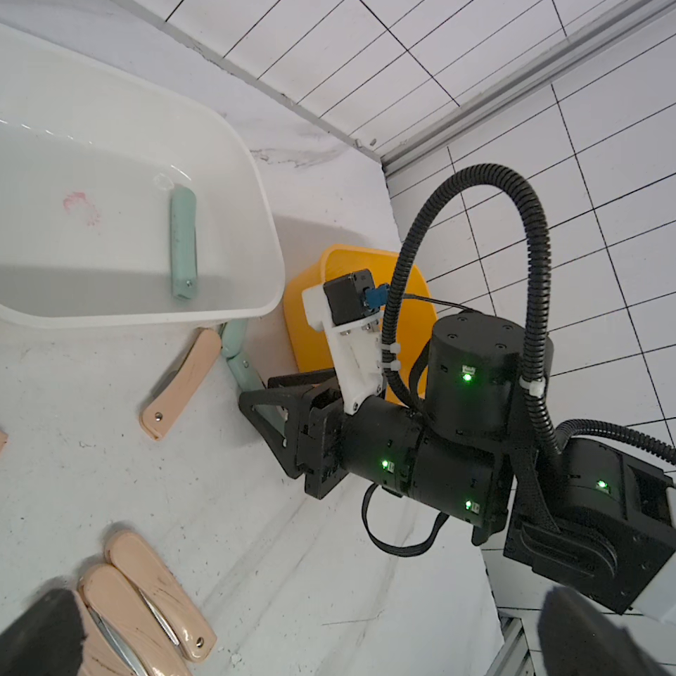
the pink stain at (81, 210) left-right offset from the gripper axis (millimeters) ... 153 to the left
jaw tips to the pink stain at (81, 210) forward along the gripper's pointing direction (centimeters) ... 27.4
